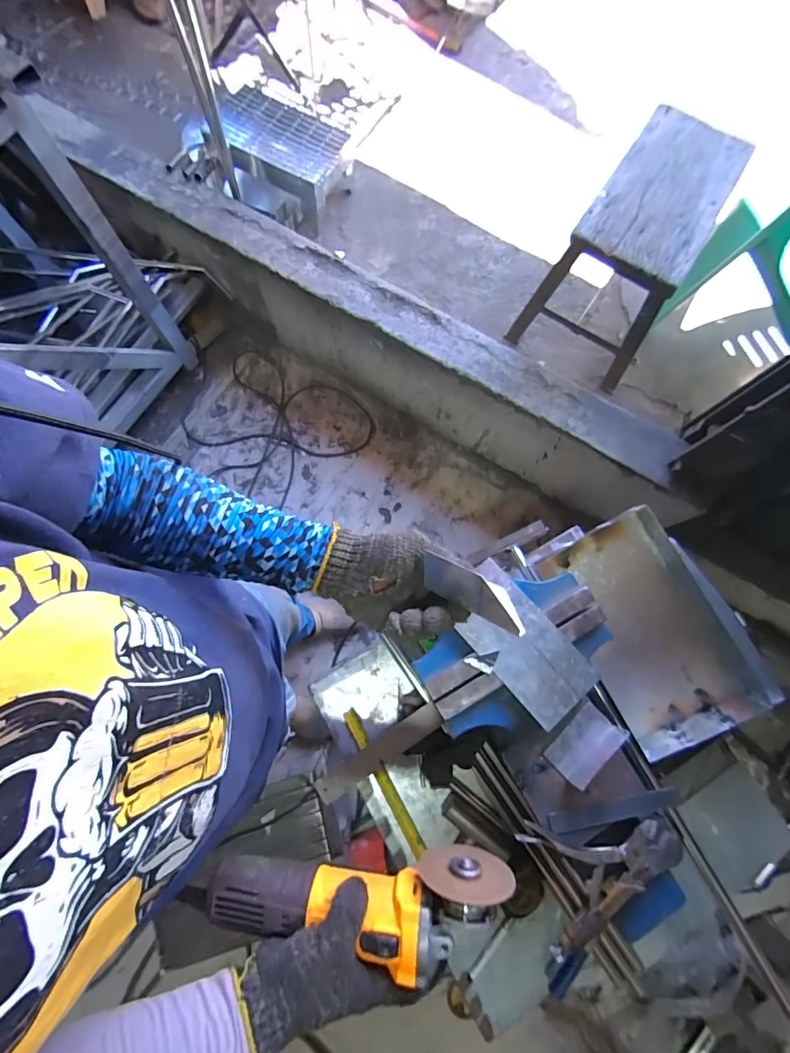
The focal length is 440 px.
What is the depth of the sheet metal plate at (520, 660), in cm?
57.6
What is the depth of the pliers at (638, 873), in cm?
58.5
